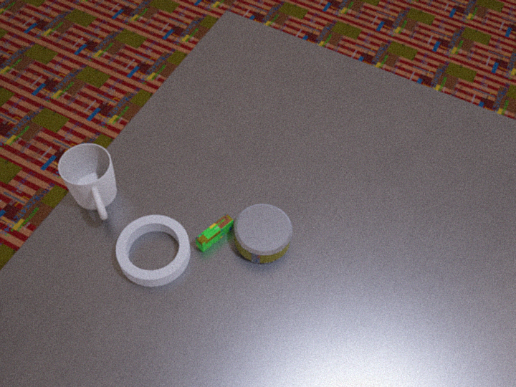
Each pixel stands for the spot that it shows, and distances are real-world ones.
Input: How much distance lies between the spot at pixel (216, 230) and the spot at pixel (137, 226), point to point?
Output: around 116 mm
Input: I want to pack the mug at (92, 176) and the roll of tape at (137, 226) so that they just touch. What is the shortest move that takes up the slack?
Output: around 29 mm
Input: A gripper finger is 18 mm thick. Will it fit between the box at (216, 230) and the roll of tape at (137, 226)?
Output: no
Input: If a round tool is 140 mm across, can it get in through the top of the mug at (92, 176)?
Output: no
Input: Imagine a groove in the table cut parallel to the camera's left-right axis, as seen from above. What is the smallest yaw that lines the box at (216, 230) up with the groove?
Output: around 44°
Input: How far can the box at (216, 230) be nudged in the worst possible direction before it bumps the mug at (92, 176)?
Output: around 131 mm
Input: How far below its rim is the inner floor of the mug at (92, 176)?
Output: around 68 mm
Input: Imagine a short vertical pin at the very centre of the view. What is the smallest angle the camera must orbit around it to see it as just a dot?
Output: around 33°
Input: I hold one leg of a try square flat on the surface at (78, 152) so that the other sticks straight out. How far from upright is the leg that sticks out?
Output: around 88°
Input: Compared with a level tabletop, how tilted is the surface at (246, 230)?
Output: around 0°
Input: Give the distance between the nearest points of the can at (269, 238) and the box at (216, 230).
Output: around 4 mm
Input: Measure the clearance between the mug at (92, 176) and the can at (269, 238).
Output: around 184 mm
